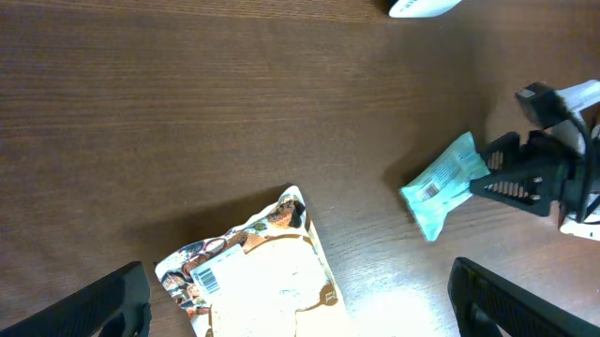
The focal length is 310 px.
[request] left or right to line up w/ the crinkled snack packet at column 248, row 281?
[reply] left
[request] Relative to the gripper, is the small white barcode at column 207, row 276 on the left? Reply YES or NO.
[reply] YES
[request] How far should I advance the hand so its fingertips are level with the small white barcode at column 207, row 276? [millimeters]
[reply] 130 millimeters
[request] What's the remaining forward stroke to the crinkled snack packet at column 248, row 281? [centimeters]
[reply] 14.1 centimeters
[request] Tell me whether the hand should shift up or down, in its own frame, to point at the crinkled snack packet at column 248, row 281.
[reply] down
